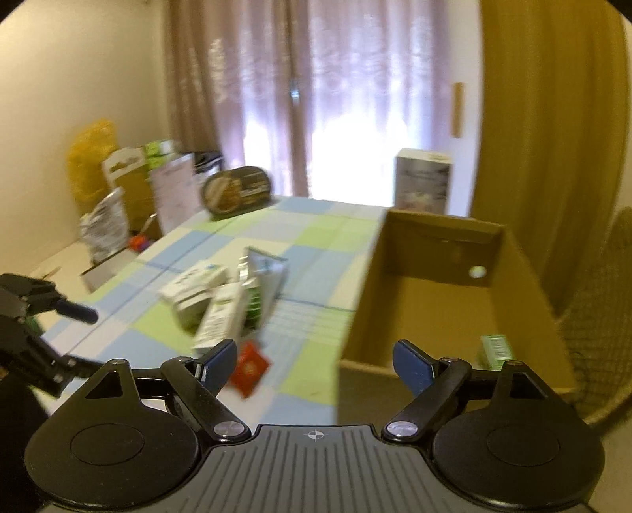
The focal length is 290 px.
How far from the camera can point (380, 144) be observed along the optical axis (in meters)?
1.46

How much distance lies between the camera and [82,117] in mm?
1204

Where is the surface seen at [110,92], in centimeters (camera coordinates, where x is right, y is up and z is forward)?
(-133.5, 118.9, 132.5)

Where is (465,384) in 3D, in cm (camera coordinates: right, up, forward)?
(4.7, -3.5, 7.9)

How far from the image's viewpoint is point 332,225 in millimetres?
717

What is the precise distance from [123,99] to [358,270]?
2.01m

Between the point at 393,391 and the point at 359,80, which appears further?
the point at 359,80

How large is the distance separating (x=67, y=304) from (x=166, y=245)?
0.47 meters

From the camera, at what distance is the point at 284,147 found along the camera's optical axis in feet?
5.26

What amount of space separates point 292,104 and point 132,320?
1.44 m

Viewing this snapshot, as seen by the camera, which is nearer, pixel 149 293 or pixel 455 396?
pixel 455 396

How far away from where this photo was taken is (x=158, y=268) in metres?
0.59

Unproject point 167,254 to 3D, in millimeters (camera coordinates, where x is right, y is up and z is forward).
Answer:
(-346, 44, 639)

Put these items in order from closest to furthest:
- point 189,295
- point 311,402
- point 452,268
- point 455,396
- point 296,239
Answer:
point 455,396 < point 311,402 < point 189,295 < point 452,268 < point 296,239

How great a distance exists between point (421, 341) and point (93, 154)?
1.75 m

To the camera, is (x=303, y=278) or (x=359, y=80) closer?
(x=303, y=278)

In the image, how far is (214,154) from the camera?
1.67 m

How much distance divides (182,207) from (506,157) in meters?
1.46

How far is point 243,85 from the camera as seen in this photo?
4.839 feet

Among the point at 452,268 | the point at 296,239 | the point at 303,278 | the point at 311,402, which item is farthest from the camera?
the point at 296,239

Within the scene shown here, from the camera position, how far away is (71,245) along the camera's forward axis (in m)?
1.36

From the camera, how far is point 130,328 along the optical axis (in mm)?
431

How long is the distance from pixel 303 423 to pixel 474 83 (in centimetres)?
89.5
